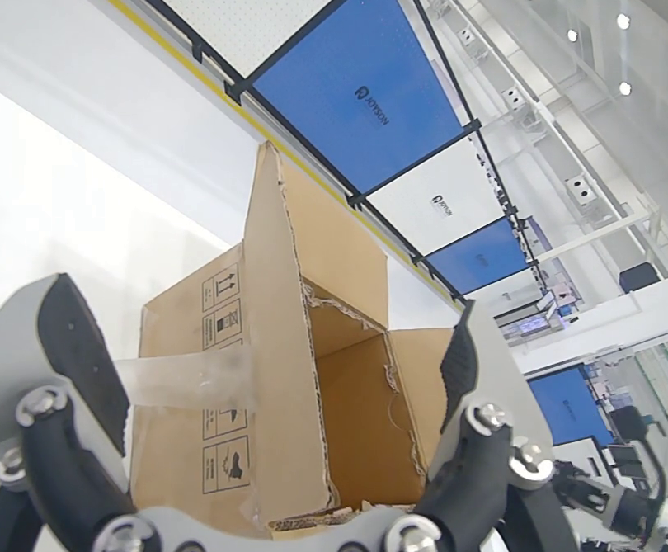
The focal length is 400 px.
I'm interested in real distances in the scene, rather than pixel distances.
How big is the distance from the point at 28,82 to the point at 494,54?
22.030 ft

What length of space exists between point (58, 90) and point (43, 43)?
225 millimetres

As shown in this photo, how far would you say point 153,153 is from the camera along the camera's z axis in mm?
1554

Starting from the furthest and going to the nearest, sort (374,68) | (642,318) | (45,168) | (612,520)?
(642,318), (374,68), (612,520), (45,168)

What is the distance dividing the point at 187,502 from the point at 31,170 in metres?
0.371

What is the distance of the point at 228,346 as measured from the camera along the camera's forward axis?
308 millimetres

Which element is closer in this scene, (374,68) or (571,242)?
(374,68)

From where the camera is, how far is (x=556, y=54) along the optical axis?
652.2 cm

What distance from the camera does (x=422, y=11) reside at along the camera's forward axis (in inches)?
87.21

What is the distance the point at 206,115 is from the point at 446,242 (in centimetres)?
286.7

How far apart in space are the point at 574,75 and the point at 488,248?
4044mm

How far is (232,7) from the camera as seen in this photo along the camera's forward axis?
1967 mm

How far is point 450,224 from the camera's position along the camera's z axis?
392.2cm

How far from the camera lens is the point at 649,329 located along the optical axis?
5.120 metres

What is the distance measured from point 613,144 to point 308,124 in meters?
5.553

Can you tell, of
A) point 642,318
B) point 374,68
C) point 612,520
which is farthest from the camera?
point 642,318

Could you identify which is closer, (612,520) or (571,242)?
(612,520)

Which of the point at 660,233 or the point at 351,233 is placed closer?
the point at 351,233

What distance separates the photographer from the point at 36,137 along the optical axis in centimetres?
39.4

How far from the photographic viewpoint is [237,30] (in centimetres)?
206.6

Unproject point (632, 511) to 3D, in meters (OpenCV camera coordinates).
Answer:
(0.344, 0.270, 0.474)

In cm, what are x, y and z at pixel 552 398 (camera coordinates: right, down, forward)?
(292.5, 165.0, 568.8)

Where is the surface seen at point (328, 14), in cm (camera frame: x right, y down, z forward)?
(-2.8, -138.5, 209.7)
